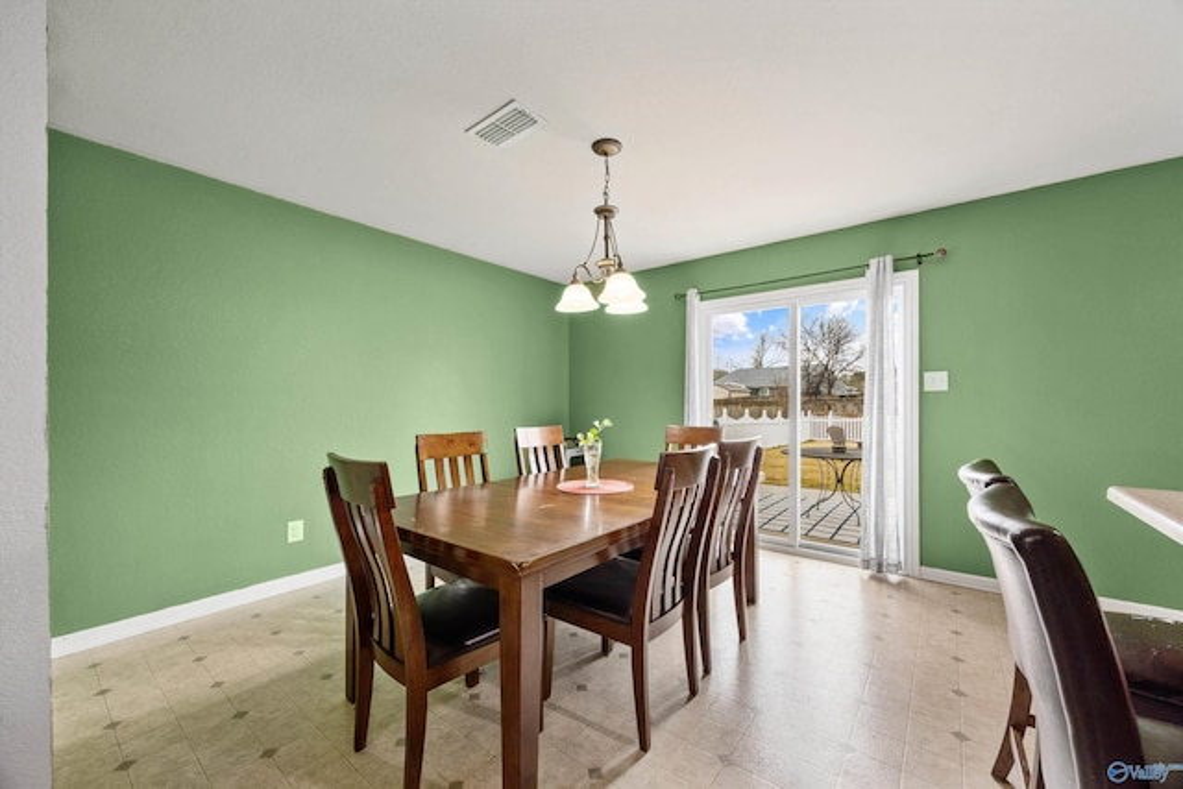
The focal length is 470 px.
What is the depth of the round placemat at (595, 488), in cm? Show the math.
Opposite edges: (556, 488), (633, 486)
True span: about 36.6 cm
Apparent span = sqrt((633 - 556)^2 + (488 - 486)^2) = 77 px
Distance from the camera = focal length * true span / apparent span = 470 * 36.6 / 77 = 223.4 cm
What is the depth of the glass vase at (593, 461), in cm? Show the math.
Opposite edges: (592, 441), (592, 487)
True span: about 22.1 cm
Apparent span = 487 - 441 = 46 px
Distance from the camera = focal length * true span / apparent span = 470 * 22.1 / 46 = 225.8 cm
